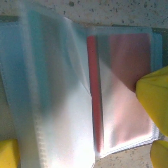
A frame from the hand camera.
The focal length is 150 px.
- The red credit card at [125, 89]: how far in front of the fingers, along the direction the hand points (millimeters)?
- The approach depth from the fingertips to the red credit card at [125, 89] is about 36 millimeters.
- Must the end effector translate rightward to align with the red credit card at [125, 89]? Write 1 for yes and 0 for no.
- 1
